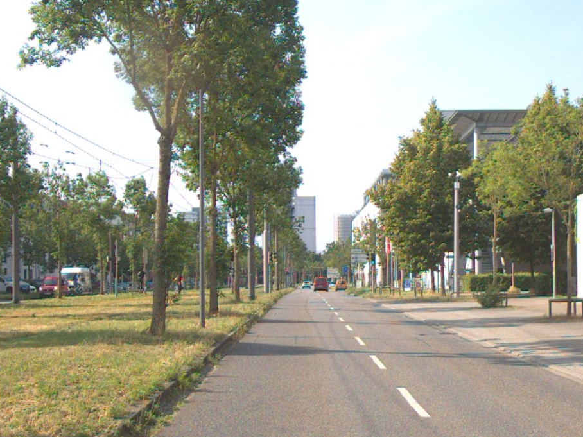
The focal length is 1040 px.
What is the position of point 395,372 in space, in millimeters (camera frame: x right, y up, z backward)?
(1671, -2351, -16437)

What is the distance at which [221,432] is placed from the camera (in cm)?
998

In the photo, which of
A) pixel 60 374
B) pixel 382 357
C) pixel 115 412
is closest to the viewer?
pixel 115 412

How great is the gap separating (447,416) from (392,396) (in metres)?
1.73

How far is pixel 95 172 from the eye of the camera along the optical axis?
74.1 meters

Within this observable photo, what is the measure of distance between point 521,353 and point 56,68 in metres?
10.8

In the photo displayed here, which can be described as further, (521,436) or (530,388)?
(530,388)

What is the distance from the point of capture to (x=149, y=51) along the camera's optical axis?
23626 mm

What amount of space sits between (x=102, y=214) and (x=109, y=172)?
2.96 m

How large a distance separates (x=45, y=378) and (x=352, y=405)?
13.0 feet

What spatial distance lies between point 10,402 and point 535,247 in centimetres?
5902

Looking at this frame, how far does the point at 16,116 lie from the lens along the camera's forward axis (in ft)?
159

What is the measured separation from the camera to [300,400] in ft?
41.2

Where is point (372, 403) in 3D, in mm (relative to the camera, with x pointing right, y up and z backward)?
(975, -2128, -12404)

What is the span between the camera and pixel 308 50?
24413 millimetres

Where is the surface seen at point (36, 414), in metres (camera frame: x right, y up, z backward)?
(-2.40, -1.76, -9.78)

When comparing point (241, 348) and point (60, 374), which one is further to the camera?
point (241, 348)

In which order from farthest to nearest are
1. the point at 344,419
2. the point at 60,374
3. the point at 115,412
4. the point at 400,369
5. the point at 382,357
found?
the point at 382,357 → the point at 400,369 → the point at 60,374 → the point at 344,419 → the point at 115,412

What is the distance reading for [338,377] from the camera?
15.6 m

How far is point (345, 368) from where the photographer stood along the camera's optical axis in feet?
55.8

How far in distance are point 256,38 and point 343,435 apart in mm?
12965

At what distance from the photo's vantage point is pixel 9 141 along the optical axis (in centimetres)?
4725

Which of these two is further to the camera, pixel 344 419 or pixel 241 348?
pixel 241 348
